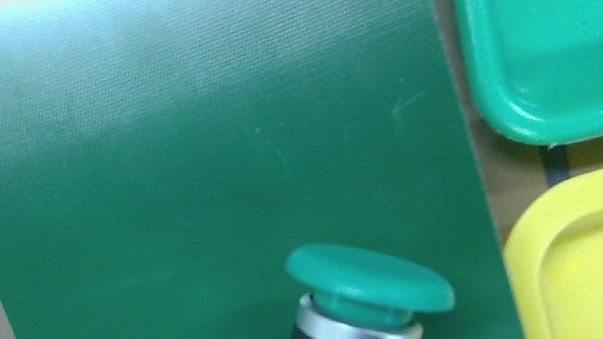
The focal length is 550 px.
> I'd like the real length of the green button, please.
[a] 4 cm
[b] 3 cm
[a]
